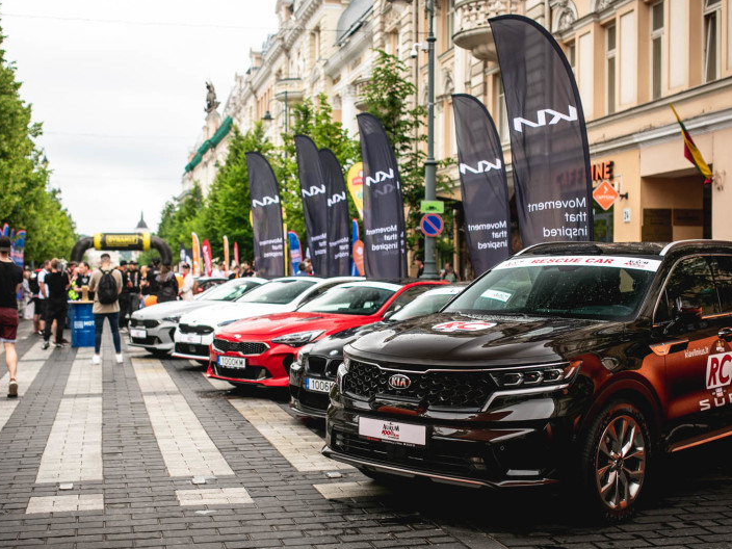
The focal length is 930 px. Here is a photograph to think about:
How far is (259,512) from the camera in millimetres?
6000

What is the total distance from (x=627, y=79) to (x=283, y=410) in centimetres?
1449

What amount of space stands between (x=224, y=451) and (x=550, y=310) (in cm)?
320

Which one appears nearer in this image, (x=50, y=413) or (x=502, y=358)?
(x=502, y=358)

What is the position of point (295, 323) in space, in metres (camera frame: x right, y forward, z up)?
(-0.89, 11.75, -0.63)

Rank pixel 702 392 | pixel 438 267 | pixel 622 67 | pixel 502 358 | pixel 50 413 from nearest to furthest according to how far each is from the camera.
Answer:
pixel 502 358 < pixel 702 392 < pixel 50 413 < pixel 622 67 < pixel 438 267

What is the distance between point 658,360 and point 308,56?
59686mm

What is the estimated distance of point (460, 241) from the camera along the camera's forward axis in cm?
3289

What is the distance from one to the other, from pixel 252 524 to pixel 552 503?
204 cm

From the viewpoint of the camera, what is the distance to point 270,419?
33.0 ft

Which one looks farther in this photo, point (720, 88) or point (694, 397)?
point (720, 88)

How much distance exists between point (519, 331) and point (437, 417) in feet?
2.84

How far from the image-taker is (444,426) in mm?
5560

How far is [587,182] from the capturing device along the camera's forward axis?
11.8 meters

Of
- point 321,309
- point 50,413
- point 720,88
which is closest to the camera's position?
point 50,413

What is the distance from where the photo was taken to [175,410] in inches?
418

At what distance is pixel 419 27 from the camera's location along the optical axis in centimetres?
3581

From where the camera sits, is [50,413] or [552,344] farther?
[50,413]

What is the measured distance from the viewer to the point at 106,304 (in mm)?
16141

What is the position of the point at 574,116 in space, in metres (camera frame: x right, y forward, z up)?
(2.63, 11.81, 1.99)

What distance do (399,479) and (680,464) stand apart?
9.51ft

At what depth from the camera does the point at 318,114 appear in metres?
36.2

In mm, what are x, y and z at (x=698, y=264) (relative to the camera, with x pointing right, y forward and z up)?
(2502, 7080, 74)
